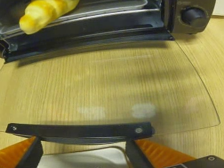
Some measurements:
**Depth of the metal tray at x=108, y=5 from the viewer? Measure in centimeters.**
Roughly 22 cm

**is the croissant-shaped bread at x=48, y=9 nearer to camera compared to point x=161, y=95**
Yes

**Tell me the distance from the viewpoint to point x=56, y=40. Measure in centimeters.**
Roughly 26 cm

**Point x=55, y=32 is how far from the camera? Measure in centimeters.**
Roughly 25 cm

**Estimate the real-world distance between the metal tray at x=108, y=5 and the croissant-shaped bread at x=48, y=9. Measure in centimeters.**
Roughly 9 cm

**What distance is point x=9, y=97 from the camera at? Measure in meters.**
Roughly 0.26 m

